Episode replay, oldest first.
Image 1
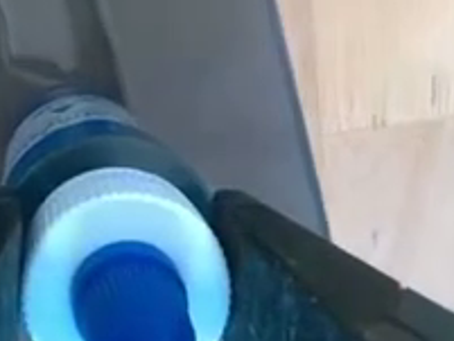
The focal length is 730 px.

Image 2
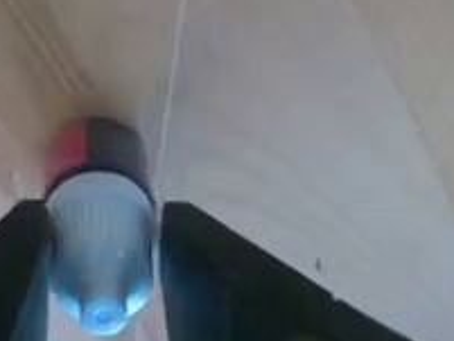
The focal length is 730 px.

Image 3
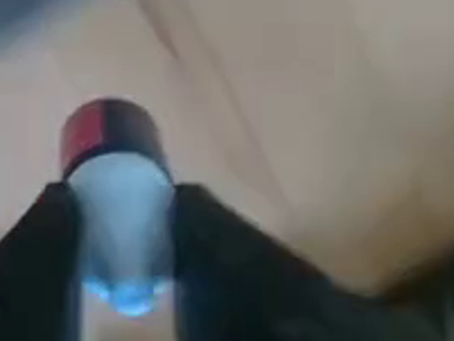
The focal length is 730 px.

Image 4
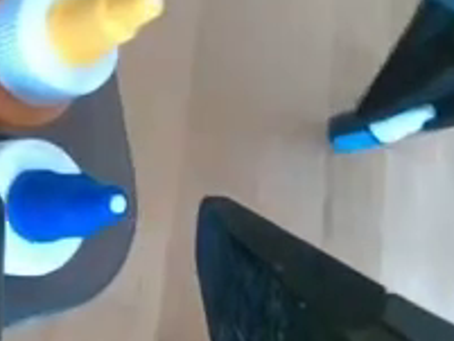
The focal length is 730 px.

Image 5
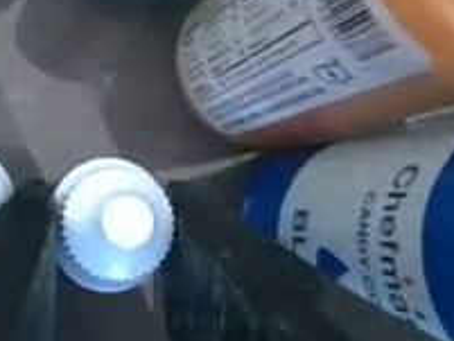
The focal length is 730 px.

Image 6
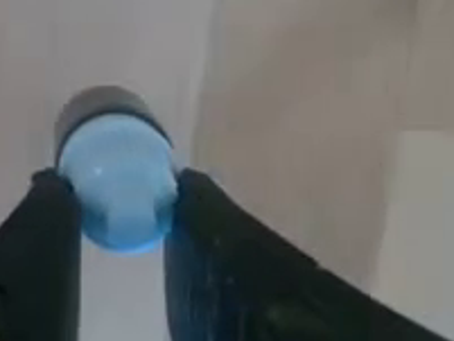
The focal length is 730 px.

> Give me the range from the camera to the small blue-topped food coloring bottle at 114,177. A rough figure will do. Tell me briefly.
It's 10 centimetres away.
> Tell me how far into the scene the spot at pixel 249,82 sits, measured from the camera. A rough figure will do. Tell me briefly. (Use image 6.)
Maybe 16 centimetres.
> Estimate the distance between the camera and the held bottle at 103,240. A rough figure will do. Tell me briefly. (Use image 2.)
It's roughly 10 centimetres from the lens.
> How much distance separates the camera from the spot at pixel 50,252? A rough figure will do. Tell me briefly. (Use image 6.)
I'd estimate 8 centimetres.
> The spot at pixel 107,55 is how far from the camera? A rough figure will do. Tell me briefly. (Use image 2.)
13 centimetres.
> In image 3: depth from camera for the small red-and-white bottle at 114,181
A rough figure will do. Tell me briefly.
Roughly 10 centimetres.
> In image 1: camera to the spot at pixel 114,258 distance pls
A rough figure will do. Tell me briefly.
About 9 centimetres from the camera.
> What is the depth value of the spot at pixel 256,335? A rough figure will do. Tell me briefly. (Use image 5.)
Approximately 8 centimetres.
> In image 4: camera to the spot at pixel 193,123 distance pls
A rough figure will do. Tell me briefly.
Roughly 31 centimetres from the viewpoint.
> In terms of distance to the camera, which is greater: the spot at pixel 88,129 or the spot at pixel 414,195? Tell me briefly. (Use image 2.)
It would be the spot at pixel 414,195.
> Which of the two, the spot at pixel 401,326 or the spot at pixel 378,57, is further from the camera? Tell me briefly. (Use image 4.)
The spot at pixel 378,57 is more distant.
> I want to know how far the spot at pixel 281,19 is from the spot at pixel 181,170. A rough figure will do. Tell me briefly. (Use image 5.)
Straight line: 5 centimetres.
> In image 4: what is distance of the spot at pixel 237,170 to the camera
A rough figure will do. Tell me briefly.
Estimated at 32 centimetres.
